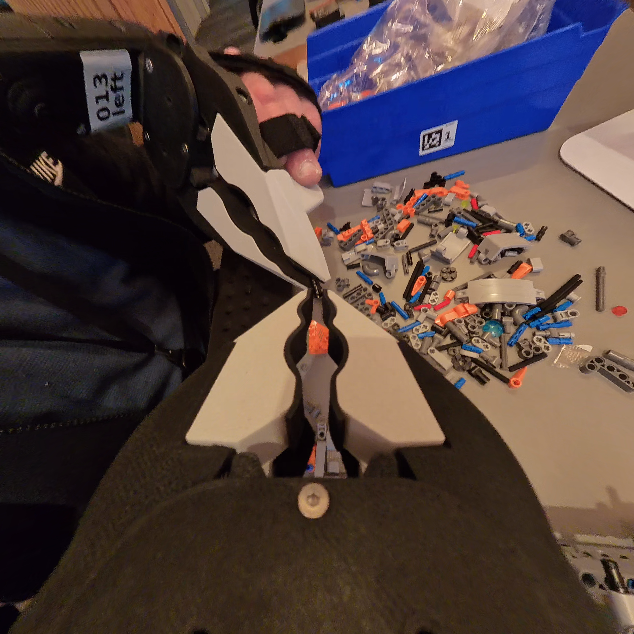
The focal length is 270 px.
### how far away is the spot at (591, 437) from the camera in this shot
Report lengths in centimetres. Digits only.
19.1

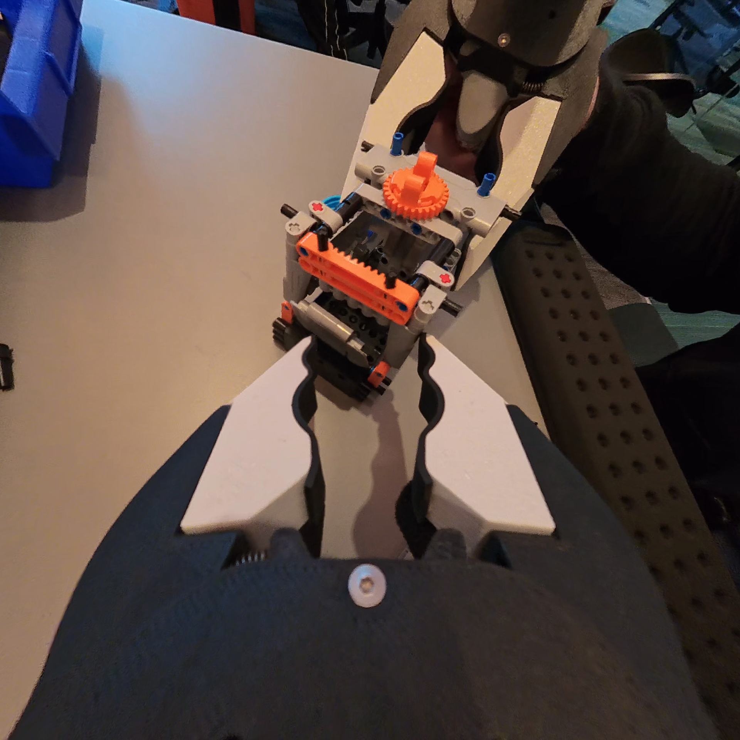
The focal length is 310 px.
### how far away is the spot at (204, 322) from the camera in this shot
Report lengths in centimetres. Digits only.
20.1

